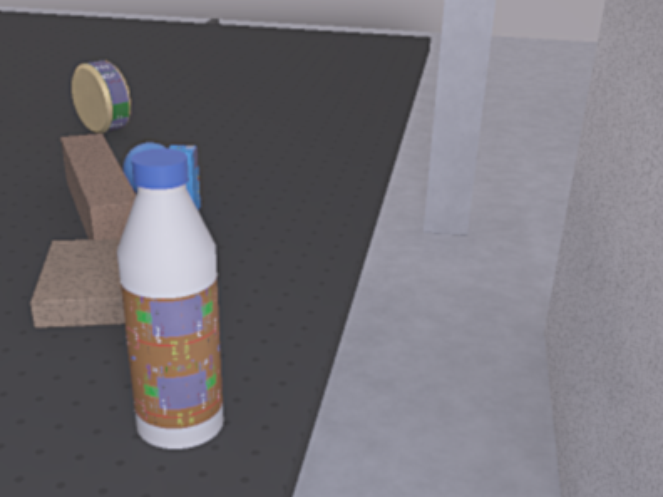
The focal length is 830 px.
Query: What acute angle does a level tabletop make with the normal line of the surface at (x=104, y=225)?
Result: 0°
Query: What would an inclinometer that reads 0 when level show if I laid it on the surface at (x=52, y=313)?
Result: 90°
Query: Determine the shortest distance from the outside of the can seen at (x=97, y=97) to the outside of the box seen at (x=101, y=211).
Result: 13.7 centimeters
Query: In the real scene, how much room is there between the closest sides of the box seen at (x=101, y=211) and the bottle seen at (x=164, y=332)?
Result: 23.0 centimeters
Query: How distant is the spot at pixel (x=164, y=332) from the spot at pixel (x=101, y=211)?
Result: 28.6 centimeters
